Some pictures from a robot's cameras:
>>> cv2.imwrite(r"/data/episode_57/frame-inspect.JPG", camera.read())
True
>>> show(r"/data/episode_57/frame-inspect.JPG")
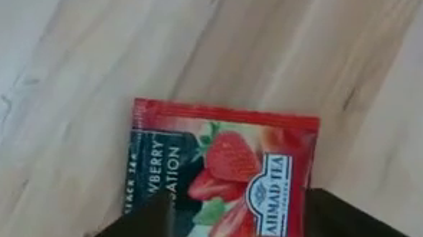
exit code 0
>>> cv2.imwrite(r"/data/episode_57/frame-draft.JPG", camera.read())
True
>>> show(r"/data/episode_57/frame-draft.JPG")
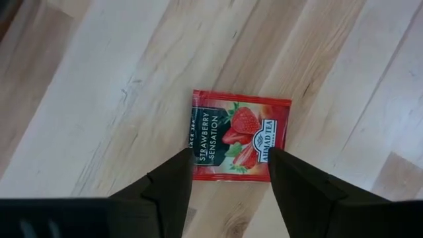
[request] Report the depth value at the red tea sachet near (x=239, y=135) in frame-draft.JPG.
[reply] 16.0 cm.
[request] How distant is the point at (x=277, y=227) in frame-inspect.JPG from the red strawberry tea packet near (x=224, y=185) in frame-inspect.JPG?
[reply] 2.7 cm.
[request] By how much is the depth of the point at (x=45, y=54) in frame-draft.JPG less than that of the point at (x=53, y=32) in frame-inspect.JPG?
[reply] 3.7 cm.
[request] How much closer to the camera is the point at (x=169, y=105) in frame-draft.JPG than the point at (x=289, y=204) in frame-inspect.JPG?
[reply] 3.4 cm.
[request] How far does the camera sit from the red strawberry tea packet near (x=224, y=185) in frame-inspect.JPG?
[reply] 18.4 cm.
